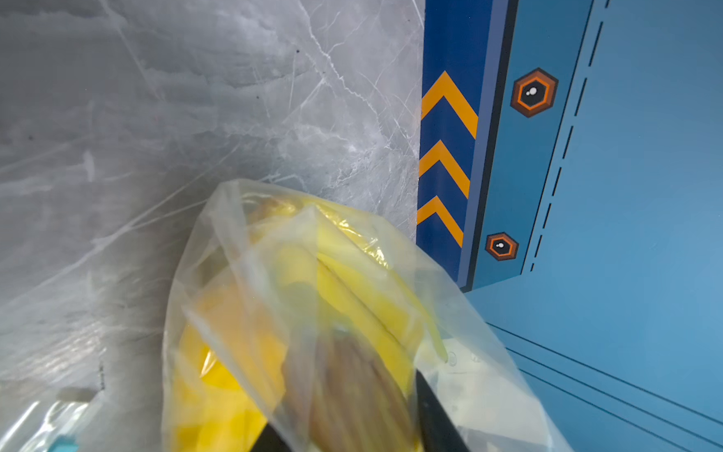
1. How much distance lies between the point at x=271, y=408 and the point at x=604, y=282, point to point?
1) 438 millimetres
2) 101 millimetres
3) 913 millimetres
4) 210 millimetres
1) 438 millimetres
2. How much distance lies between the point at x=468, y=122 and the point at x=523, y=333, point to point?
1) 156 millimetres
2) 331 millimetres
2) 331 millimetres
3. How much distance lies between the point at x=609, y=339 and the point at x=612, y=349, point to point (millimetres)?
17 millimetres
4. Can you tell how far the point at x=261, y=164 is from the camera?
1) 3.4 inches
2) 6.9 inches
2) 6.9 inches
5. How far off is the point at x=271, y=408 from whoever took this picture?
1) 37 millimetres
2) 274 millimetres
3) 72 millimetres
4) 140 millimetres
3) 72 millimetres
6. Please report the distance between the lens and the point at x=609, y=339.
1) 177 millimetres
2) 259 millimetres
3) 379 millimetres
3) 379 millimetres
